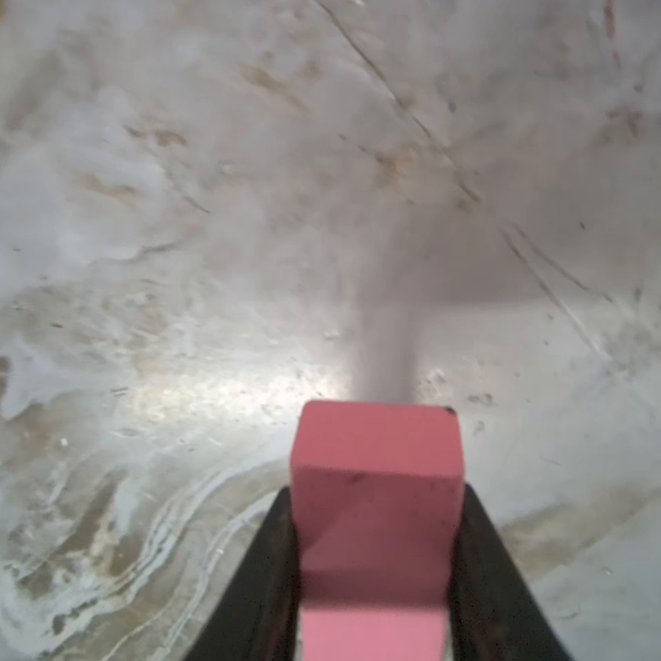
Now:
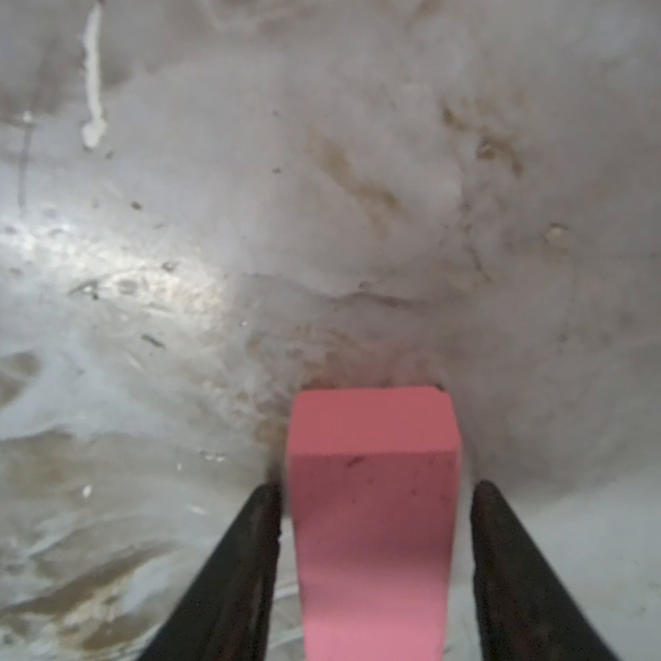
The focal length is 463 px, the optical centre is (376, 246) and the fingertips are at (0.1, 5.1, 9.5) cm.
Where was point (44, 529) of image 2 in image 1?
[53, 479]
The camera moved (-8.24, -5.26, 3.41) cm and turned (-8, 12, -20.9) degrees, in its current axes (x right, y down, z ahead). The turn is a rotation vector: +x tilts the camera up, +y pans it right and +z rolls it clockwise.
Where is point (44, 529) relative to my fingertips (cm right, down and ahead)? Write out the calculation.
Match in image 1: (53, 479)
Lens distortion: small
With the camera's turn undone = (53, 479) rotated by (8, -12, 20.9) degrees = (-163, 277)
Shift in y = 277 - 529 = -252 px
Pixels from centre = 277 - 246 = 31 px
Depth = (focal length * move down - pixels from centre * move ahead) / shift = (463 * (-5.26) - 31 * 3.41) / (-252) = (-2435.38 - 105.71) / (-252) = -2541.09 / (-252) = 10.1 cm
Right of the camera ≈ -7.3 cm
Down from the camera ≈ 5.8 cm
Offset = (right, down, depth) - fingertips = (-7.3, 5.8, 10.1) - (0.1, 5.1, 9.5) = (-7.4, 0.7, 0.6) cm
If I closed now, would that point be between the fingertips? no
